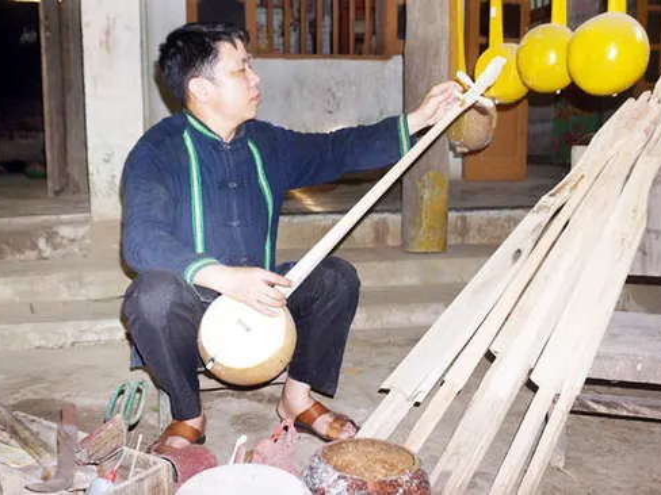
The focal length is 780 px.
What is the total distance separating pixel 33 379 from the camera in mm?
3365

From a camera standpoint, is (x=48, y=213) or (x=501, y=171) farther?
(x=501, y=171)

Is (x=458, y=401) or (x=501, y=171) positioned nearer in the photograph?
(x=458, y=401)

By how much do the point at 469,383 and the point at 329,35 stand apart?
7.92 m

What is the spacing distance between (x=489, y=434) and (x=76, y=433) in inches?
41.3

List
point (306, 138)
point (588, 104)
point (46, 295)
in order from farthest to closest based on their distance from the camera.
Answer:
point (588, 104)
point (46, 295)
point (306, 138)

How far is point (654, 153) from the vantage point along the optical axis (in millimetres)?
2475

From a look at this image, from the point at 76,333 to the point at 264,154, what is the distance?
1.75m

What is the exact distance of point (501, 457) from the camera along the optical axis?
2578 millimetres

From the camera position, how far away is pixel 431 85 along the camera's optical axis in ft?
14.3

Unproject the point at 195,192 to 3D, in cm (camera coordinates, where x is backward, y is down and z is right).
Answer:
(-252, -18, -44)

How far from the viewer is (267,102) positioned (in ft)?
25.3

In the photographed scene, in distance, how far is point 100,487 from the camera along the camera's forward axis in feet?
5.47

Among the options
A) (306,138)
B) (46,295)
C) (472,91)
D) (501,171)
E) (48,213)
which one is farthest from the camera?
(501,171)

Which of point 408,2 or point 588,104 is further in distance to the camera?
point 588,104

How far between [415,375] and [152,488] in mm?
859

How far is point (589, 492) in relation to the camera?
231 centimetres

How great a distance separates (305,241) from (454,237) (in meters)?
0.99

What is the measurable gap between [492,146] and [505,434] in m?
5.47

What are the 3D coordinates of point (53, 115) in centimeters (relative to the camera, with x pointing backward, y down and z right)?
(-616, -105, -220)

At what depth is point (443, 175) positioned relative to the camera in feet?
14.9

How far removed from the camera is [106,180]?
467 cm

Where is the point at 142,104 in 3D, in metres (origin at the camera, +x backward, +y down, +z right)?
(-4.66, -0.86, -1.13)
